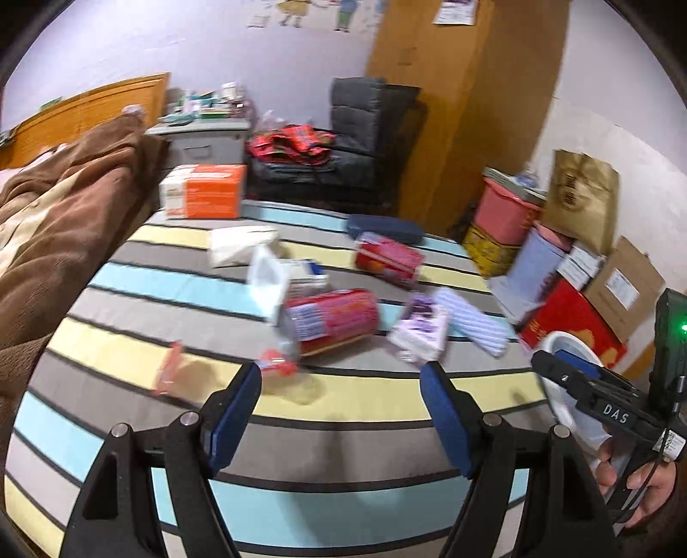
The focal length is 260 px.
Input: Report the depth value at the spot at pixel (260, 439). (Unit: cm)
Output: Close to 16.3 centimeters.
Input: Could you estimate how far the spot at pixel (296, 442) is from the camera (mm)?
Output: The depth is 168 millimeters.
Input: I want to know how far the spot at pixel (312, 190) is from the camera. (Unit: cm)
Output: I'd say 82.3 centimeters.
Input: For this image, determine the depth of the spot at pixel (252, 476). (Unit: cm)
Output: Roughly 14.1 centimeters.
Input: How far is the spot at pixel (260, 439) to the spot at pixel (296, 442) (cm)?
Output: About 2.6 centimeters apart.
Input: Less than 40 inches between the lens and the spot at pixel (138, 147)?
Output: Yes
